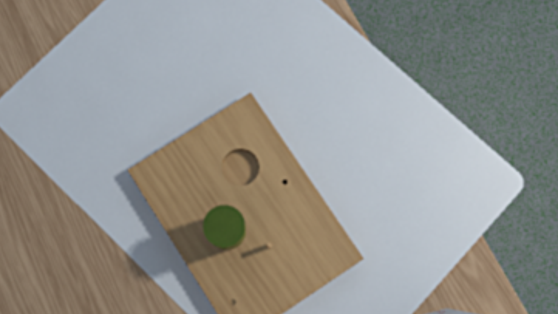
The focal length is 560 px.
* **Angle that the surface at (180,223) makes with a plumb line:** 90 deg
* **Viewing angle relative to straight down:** 12 deg
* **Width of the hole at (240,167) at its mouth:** 1.4 in
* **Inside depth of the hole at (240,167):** 0.4 in
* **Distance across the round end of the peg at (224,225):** 1.4 in
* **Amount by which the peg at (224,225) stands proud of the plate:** 2.4 in
